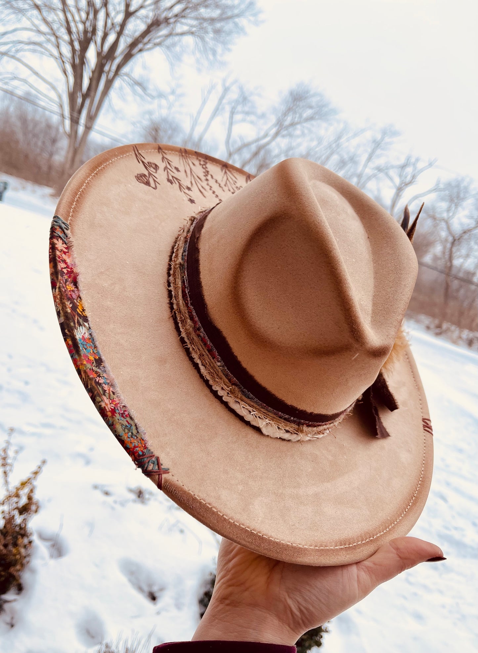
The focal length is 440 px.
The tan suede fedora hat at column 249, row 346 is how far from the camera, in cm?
Roughly 30.2 centimeters from the viewpoint.
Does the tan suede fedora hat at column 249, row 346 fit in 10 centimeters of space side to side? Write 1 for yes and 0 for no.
0
